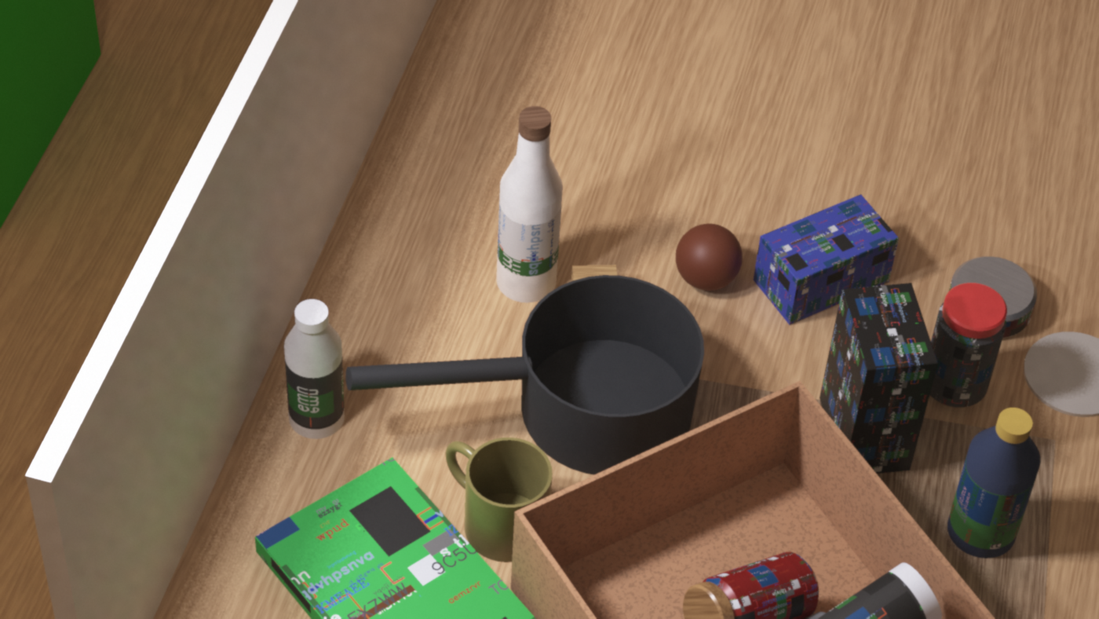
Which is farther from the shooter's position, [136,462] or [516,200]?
[516,200]

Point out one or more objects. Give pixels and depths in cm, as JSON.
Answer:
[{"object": "bottle", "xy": [994, 486], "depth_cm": 217.0}]

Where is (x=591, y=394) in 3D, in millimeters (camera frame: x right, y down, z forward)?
(40, 82, 2351)

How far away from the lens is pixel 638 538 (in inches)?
88.47

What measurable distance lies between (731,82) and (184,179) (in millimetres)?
810

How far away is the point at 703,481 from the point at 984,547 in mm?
264

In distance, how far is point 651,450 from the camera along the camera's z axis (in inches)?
85.29

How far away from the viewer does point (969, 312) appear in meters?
2.285

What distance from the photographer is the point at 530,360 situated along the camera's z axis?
2259 millimetres

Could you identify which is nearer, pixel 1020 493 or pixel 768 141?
pixel 1020 493

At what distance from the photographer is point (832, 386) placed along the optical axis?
90.93 inches

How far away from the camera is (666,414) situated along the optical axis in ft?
7.358

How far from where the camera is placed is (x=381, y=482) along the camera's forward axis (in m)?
2.249

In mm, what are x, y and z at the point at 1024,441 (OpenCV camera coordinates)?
(417, 115, 2148)

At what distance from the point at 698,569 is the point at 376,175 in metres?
0.575

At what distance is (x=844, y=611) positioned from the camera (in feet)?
6.716

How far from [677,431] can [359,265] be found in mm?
383
